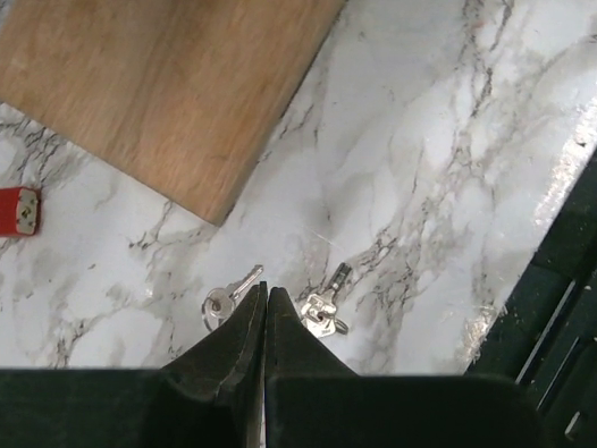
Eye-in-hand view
Is the spot at (286, 345) less than 2 in from the camera? no
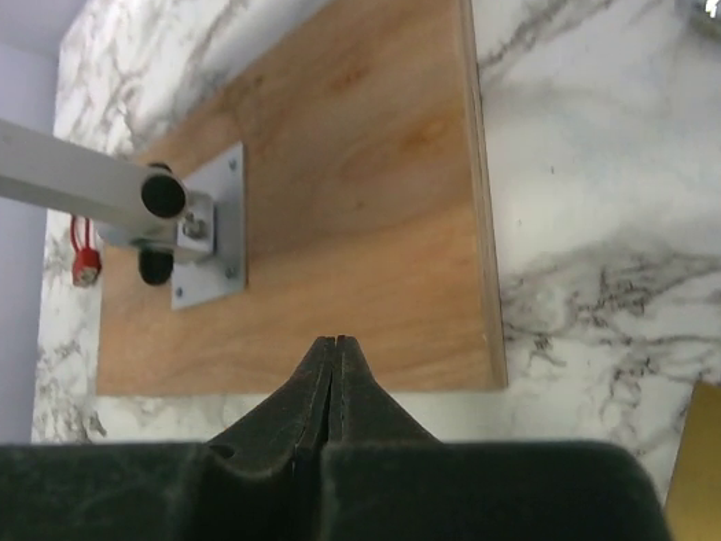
Is the spot at (698, 522) less than 10 in from the camera? yes
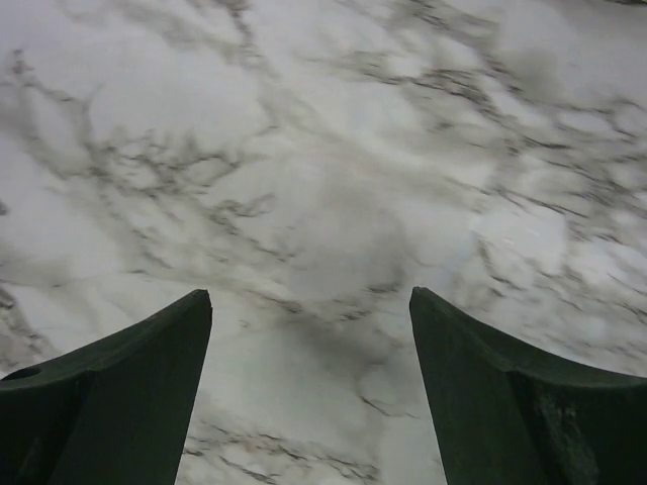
Is the spot at (505, 172) less than 10 in from the camera? yes
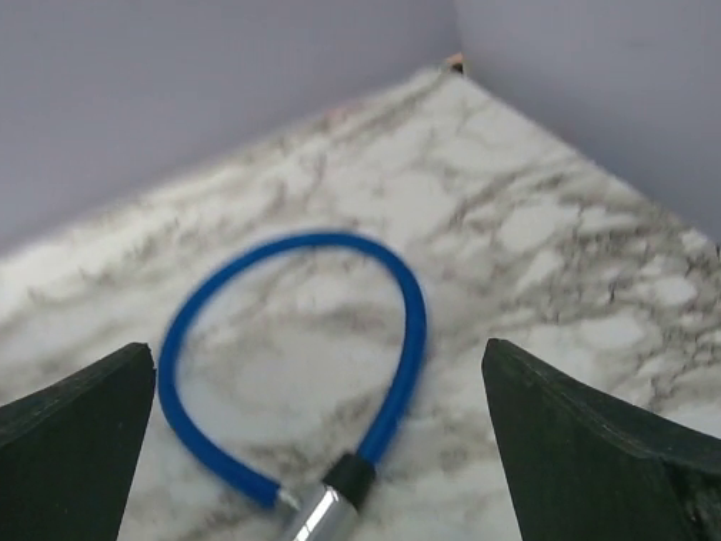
Is the spot at (380, 494) less than 6.7 in from the camera? no
